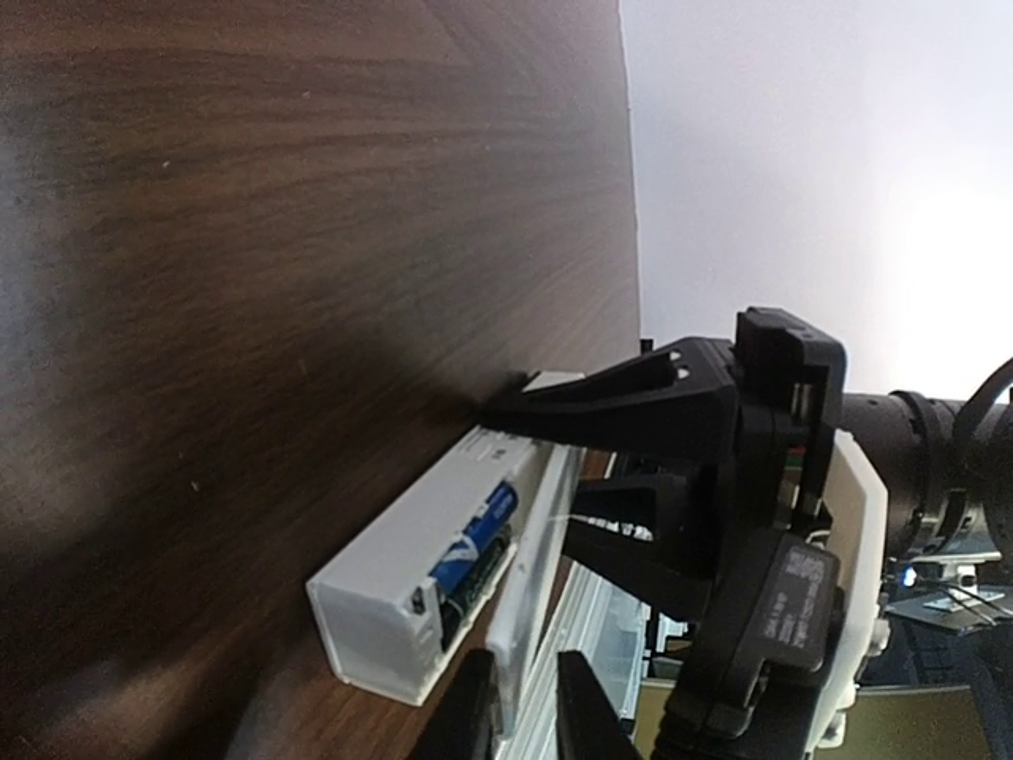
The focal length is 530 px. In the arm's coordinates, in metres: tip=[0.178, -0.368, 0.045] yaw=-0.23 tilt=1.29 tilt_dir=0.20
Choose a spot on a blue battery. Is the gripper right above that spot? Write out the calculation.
Blue battery: pixel (486, 523)
Spot straight below the gripper: (448, 658)
Error right in the image ≈ 0.018 m
Error up in the image ≈ 0.025 m
Image right, in the arm's axes = (cos(yaw), sin(yaw)) = (cos(-0.23), sin(-0.23)) = (0.974, -0.228)
Image up, in the arm's axes = (-sin(yaw), cos(yaw)) = (0.228, 0.974)
Move = error right × image right + error up × image up = 0.018 × (0.974, -0.228) + 0.025 × (0.228, 0.974) = (0.023, 0.020) m
Goal = tip + move = (0.178, -0.368) + (0.023, 0.020) = (0.201, -0.348) m
Distance to move = √(0.023² + 0.020²) = 0.030 m
Lined up (within 0.02 m)? 0.030 ≥ 0.02, so no
